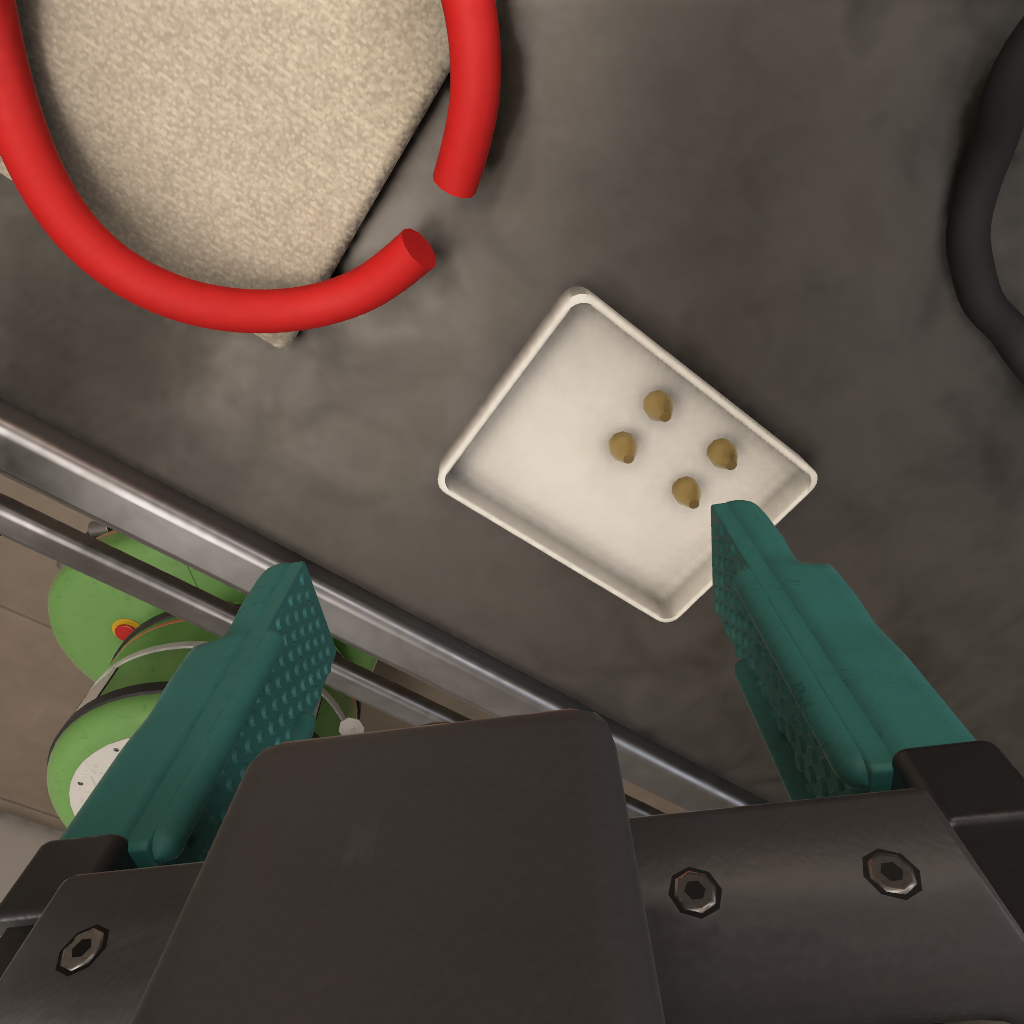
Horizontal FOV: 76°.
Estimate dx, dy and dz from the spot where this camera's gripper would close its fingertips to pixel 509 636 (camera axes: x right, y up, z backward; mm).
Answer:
(-2, -68, -288)

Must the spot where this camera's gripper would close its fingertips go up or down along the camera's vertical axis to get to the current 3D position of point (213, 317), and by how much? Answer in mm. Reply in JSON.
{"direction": "up", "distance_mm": 104}

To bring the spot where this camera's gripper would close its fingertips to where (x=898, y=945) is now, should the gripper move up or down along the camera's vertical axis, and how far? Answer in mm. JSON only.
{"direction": "down", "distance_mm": 19}

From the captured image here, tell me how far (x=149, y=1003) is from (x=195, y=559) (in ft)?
1.244

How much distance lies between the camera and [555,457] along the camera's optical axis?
0.377 m

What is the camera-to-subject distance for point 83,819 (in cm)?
9.3

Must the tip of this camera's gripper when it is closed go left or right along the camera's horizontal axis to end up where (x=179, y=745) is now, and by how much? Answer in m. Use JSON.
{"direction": "left", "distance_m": 0.053}

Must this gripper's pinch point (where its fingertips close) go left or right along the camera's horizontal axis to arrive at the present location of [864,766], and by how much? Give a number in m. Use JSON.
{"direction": "right", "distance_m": 0.045}

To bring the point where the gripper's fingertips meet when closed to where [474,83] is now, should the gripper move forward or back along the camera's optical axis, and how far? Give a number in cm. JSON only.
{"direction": "forward", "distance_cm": 9.2}

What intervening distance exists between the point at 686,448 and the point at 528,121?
188mm

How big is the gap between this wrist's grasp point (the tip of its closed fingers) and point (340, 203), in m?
0.225

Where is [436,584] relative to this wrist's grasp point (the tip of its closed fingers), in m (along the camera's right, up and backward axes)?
(-0.049, -0.030, -0.264)

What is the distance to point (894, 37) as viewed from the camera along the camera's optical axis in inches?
11.28

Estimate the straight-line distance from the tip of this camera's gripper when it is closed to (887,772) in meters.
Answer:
0.091

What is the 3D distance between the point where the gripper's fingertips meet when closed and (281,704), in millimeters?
58

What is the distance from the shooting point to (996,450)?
391 mm

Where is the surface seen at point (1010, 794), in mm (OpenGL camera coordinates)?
(56, -32, -73)

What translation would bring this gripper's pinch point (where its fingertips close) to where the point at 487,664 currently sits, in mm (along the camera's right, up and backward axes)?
(-17, -87, -284)

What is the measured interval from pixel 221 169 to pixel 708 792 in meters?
0.515

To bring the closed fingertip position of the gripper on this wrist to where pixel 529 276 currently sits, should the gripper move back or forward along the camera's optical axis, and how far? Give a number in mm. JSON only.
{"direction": "forward", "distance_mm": 172}
